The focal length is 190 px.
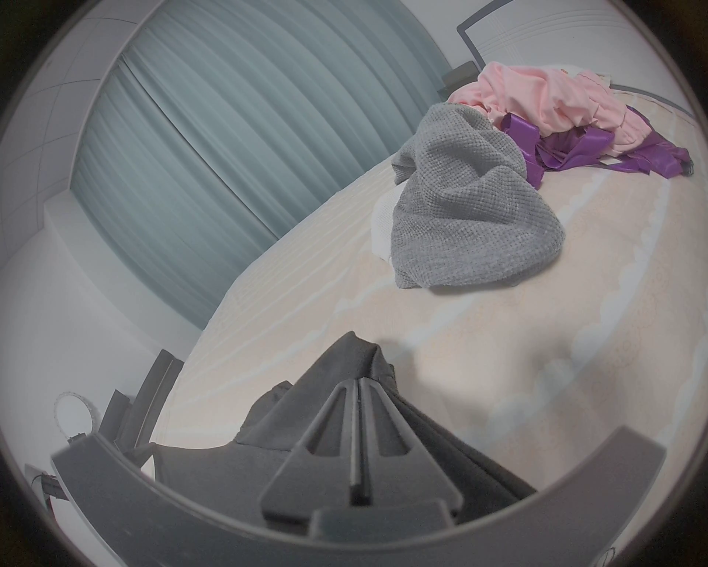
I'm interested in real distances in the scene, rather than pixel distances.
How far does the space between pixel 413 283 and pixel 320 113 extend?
1290mm

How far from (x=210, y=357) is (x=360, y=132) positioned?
4.371 feet

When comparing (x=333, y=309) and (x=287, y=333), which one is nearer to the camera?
(x=333, y=309)

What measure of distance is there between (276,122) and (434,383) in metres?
1.423

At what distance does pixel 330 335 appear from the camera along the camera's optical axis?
18.9 cm

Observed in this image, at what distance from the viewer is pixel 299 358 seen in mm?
194

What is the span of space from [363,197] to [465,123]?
0.433m

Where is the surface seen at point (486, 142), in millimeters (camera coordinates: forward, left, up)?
(102, -95, 101)

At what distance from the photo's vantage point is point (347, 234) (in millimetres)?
366

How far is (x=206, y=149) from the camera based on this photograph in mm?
931

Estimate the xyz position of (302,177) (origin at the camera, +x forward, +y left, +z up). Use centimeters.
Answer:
(112.7, 34.0, 68.1)

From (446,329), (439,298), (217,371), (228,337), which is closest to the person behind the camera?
(446,329)

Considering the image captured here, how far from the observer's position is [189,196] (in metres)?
1.111

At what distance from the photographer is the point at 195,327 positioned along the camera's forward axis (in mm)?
1881

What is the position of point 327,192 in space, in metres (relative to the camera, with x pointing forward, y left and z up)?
(1.188, 0.178, 0.594)

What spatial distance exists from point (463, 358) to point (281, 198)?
54.12 inches

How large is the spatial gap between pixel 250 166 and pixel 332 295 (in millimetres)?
1305

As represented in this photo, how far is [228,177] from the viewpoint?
1069 mm

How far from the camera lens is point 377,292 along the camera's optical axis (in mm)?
192

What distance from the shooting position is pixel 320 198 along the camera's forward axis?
1.208m

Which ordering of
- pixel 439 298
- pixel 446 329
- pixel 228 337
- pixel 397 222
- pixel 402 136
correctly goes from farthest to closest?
pixel 402 136 → pixel 228 337 → pixel 397 222 → pixel 439 298 → pixel 446 329

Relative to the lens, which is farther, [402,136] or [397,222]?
[402,136]

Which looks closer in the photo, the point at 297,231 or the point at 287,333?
the point at 287,333
